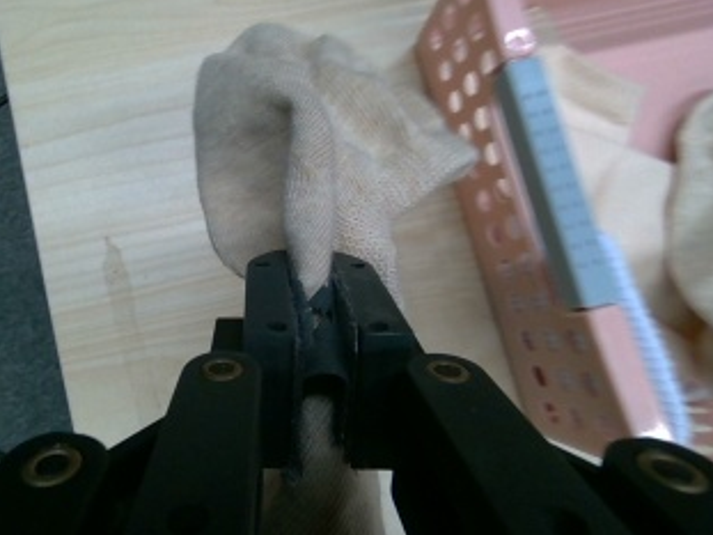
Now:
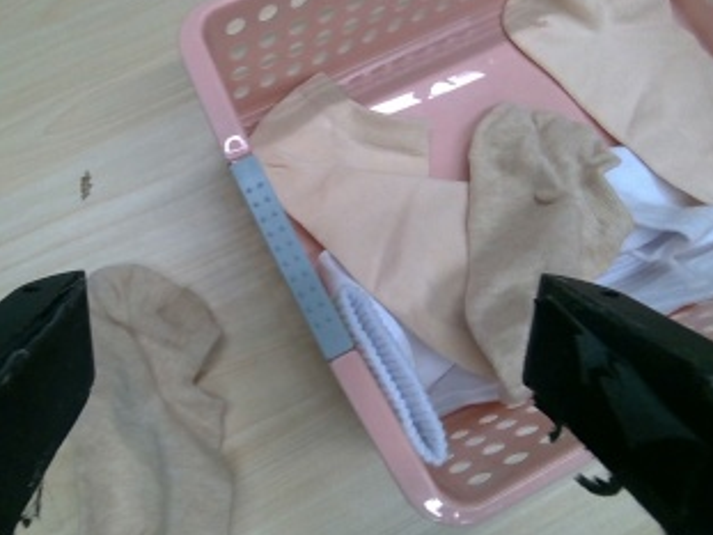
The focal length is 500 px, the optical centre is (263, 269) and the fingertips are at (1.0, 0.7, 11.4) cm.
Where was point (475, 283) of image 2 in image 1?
[688, 271]
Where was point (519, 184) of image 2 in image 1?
out of view
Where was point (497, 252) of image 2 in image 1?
[707, 244]
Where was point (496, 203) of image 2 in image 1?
[703, 192]
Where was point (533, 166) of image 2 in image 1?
out of view
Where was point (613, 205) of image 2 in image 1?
out of view
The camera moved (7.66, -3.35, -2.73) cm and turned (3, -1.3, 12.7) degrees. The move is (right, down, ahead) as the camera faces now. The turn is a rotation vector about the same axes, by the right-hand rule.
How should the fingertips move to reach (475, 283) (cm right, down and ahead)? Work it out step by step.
Match in image 1: (688, 271)
Lens distortion: small
With the camera's turn undone = (688, 271) rotated by (-3, 1.3, -12.7) degrees = (699, 201)
Disparity in x = 699 - 475 = 224 px
Pixels from centre = 699 - 263 = 436 px
Depth = (focal length × move right - pixels from centre × move ahead) / disparity = (500 × 7.66 - 436 × (-2.73)) / 224 = (3830 - (-1190.28)) / 224 = 5020.28 / 224 = 22.4 cm
Right of the camera = (x - centre x) × depth / focal length = (475 - 263) × 22.4 / 500 = 9.5 cm
Down from the camera = (y - centre y) × depth / focal length = (283 - 269) × 22.4 / 500 = 0.6 cm
From the fingertips = (right, down, depth) - fingertips = (9.5, 0.6, 22.4) - (1.0, 0.7, 11.4) = (8.5, -0.1, 11.0) cm
Would closing now pinch that exact spot? no
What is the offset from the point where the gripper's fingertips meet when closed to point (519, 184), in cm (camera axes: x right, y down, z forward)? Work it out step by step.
Match in image 1: out of view, so can't triangulate
Depth ≈ 25.0 cm
Right of the camera = (x - centre x) × depth / focal length = (519 - 263) × 25.0 / 500 = 12.8 cm
Down from the camera = (y - centre y) × depth / focal length = (184 - 269) × 25.0 / 500 = -4.2 cm
From the fingertips = (right, down, depth) - fingertips = (12.8, -4.2, 25.0) - (1.0, 0.7, 11.4) = (11.8, -4.9, 13.6) cm
Would closing now pinch that exact spot? no
